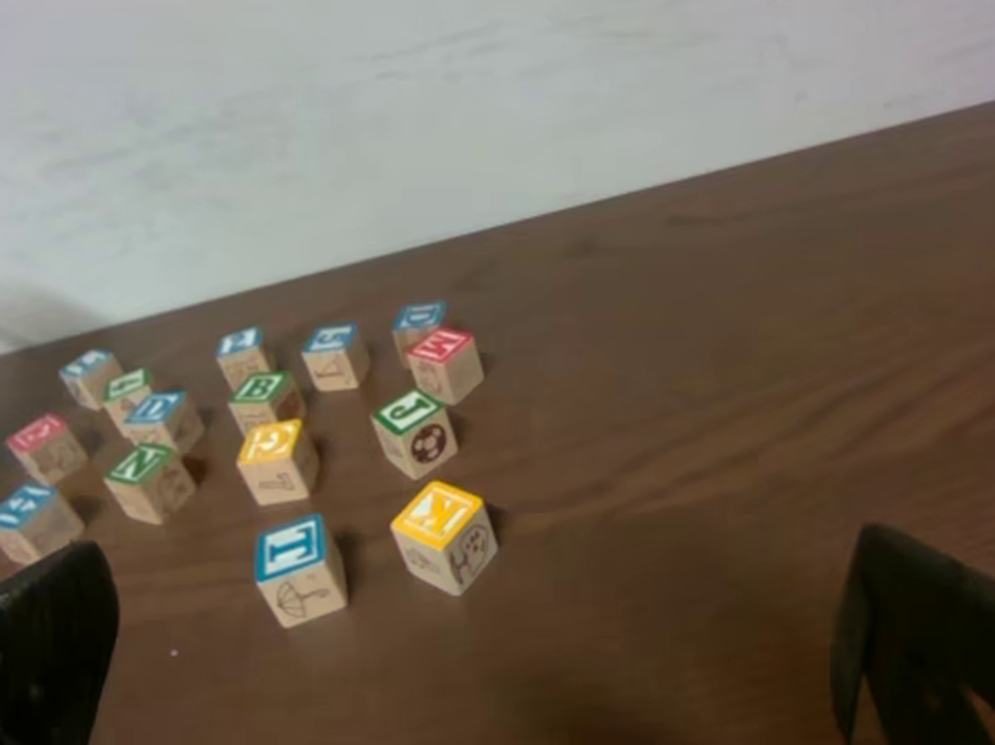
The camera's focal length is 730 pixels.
To grasp the yellow block near x=440, y=511, what opening width is needed in millimeters? -> approx. 28 mm
